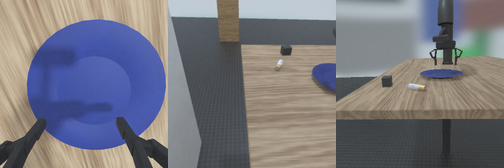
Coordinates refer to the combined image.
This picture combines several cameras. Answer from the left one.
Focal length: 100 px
Q: How far is the point at column 15, row 26 to the plate near column 96, row 83, in inches? Format: JSON
A: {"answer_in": 6.2}
Q: How far is the point at column 148, row 99 to the point at column 81, row 90, in inches? Format: JSON
A: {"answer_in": 4.5}
Q: How far is the point at column 165, row 98 to the point at column 75, row 95, in inches? Format: JSON
A: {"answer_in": 6.4}
Q: How far is the point at column 92, row 96 to the point at column 155, row 89, in inches? Format: JSON
A: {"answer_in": 4.1}
Q: Is the point at column 15, row 26 less than 12 in away from where the picture was taken? Format: JSON
A: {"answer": true}
Q: Tell me if the point at column 148, row 99 is nearer to the camera than 5 in. Format: JSON
A: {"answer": false}
Q: Could you estimate how far the plate near column 96, row 83 is from the camera, in inches? Format: JSON
A: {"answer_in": 7.0}
Q: Say the depth of the point at column 81, row 90. I need it in inches. Format: JSON
A: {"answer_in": 7.2}
